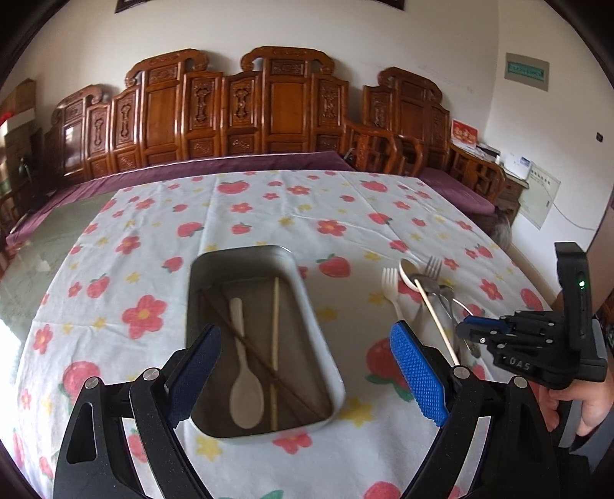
The real-world distance between the spot at <253, 261> and the spot at <188, 245> is approximately 0.149 metres.
The range from the camera to the spot at <188, 245> is 0.359 metres.
The direct distance between the spot at <311, 112> and the spot at <241, 415> works out to 1.334 metres.
Of the spot at <202, 370> and the spot at <311, 112>, nearest the camera position is the spot at <202, 370>.
Seen from the camera, the spot at <325, 260> lies at a depth of 0.362 metres.
The distance from the camera to the spot at <241, 415> is 0.165 metres.
Ranking the spot at <372, 413> and the spot at <253, 261> by depth, the farther comes out as the spot at <253, 261>.
The vector from the spot at <325, 260> to the spot at <372, 413> has a length of 0.231 metres.
